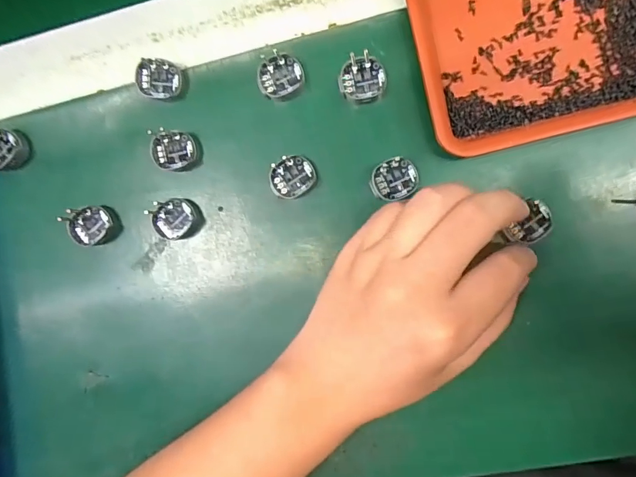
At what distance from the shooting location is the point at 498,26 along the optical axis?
0.841ft

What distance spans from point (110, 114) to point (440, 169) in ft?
0.734

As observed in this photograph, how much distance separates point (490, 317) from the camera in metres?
0.193

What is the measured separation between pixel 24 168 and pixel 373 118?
9.54 inches

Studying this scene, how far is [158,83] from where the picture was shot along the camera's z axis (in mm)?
277

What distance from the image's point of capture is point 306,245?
27.9cm

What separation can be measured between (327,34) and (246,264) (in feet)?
0.510

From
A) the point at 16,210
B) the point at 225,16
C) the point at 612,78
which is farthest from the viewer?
the point at 16,210

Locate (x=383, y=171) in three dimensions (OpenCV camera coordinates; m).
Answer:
(0.040, -0.041, 0.262)

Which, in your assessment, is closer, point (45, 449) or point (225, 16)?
point (225, 16)

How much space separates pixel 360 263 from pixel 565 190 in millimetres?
145

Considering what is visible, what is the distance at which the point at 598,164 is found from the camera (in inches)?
10.16

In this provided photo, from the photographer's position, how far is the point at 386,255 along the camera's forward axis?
0.677 feet

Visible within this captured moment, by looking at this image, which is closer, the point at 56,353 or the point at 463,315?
the point at 463,315

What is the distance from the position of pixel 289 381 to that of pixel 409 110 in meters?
0.177

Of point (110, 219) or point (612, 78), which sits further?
point (110, 219)

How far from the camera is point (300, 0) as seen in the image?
0.894 feet

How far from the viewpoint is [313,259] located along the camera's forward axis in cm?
27.7

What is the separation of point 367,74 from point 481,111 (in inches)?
2.85

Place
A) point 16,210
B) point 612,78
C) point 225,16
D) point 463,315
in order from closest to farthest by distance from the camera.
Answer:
1. point 463,315
2. point 612,78
3. point 225,16
4. point 16,210

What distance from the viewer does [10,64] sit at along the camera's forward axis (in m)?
0.303

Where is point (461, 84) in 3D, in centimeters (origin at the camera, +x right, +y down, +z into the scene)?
(8.7, -9.3, 26.0)

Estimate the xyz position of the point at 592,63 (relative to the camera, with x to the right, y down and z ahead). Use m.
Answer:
(0.159, -0.101, 0.250)
